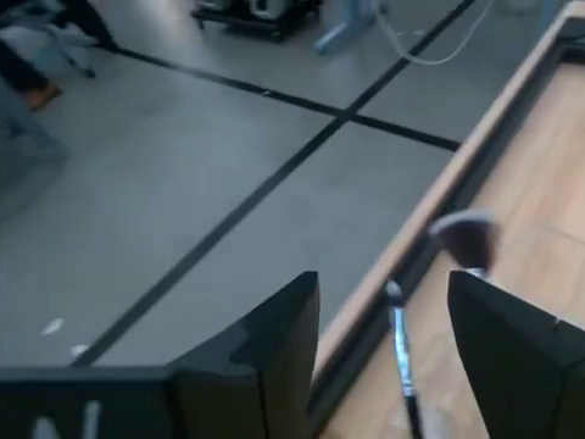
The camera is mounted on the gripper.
The distance from the camera to the makeup brush seen at <466, 231> is 20.5cm.
Width-wise, the makeup brush seen at <466, 231> comes in at 3.3cm.
